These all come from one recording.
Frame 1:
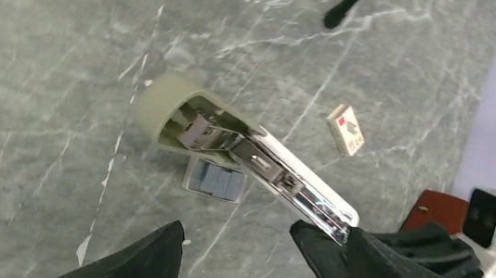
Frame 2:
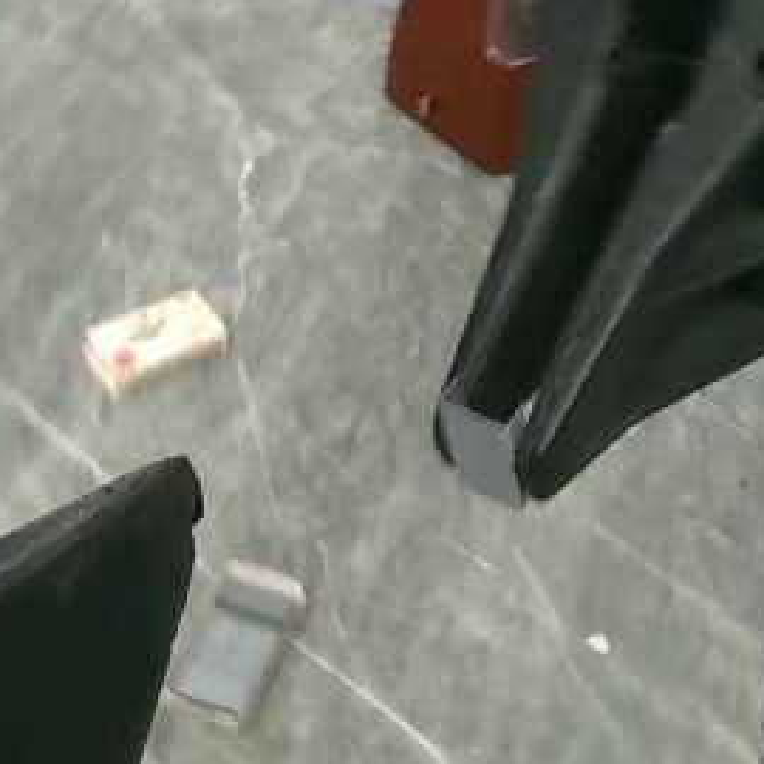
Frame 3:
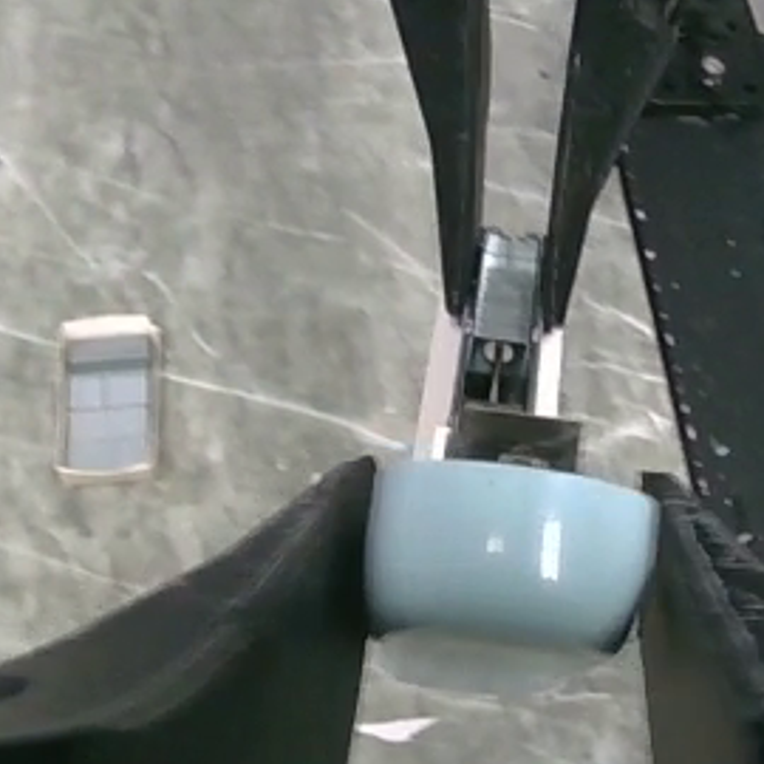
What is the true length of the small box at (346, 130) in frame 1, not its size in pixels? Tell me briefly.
2.3 in.
